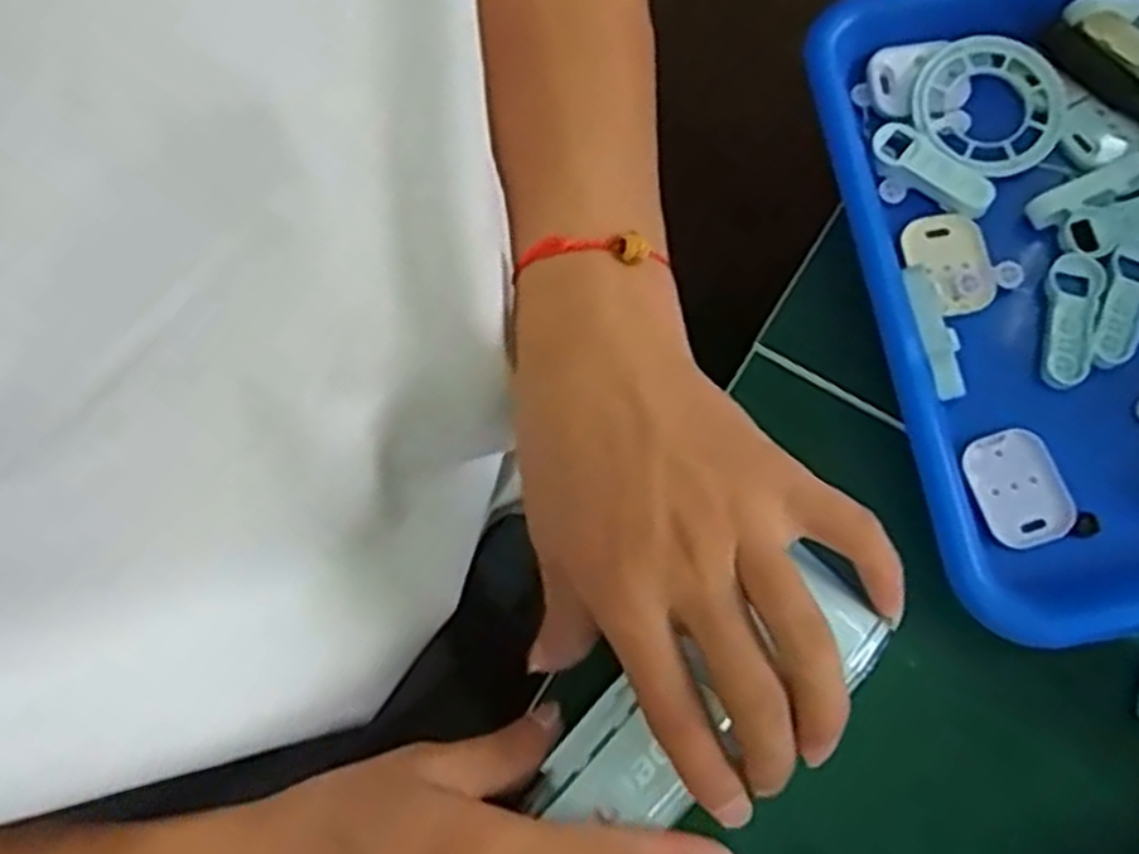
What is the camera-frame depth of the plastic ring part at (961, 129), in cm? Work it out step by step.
Edge pixels: (910, 106), (1066, 106)
Physical span across the line of sight ≈ 6.1 cm
Apparent span = 1066 - 910 = 156 px
Focal length ≈ 990 px
Distance = focal length × physical span / apparent span = 990 × 6.1 / 156 = 38.7 cm
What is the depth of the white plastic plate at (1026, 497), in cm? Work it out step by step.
Edge pixels: (992, 433), (1045, 544)
Physical span across the line of sight ≈ 4.3 cm
Apparent span = √((1045 - 992)² + (544 - 433)²) = 123 px
Distance = focal length × physical span / apparent span = 990 × 4.3 / 123 = 34.6 cm
